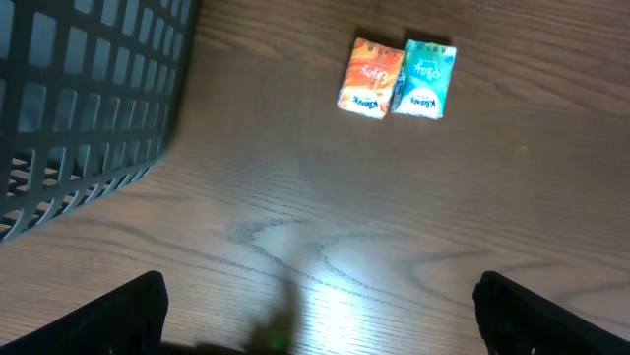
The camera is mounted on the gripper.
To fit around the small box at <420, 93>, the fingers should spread 5.0 cm.
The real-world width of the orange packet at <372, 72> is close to 5.0 cm.
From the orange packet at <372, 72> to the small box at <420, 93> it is 5.4 cm.
